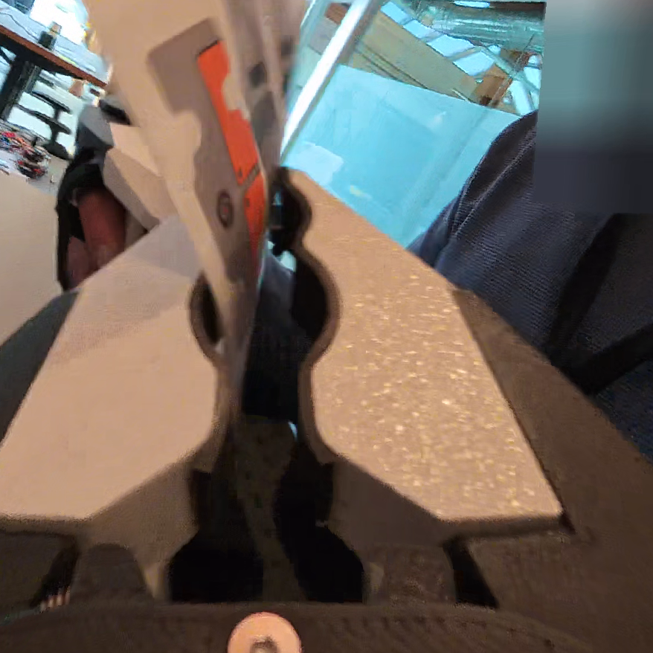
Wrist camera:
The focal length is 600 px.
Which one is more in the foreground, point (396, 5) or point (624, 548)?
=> Point (624, 548).
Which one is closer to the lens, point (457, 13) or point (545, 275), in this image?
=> Point (545, 275).
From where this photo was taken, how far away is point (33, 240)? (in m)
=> About 0.512 m.
